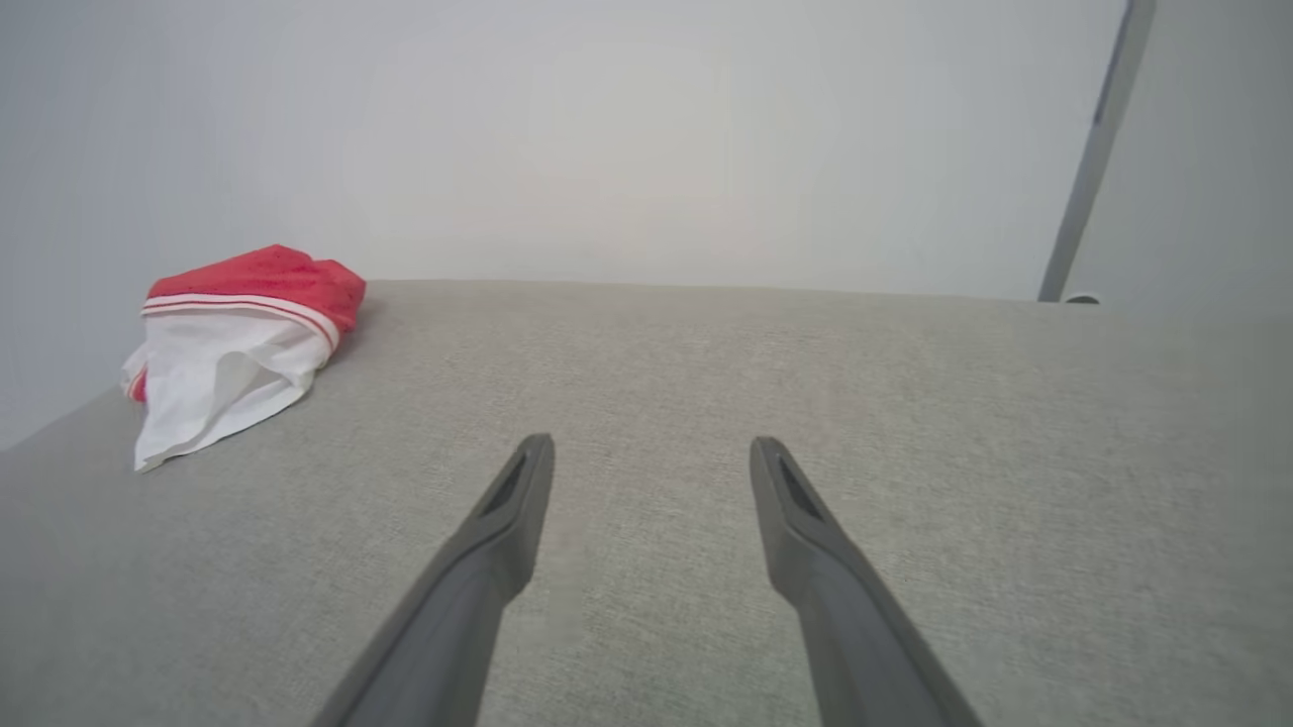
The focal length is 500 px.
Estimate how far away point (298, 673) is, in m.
0.196
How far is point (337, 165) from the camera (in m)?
0.749
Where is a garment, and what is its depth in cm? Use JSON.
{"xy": [236, 342], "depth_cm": 36.0}
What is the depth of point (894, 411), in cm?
26.3
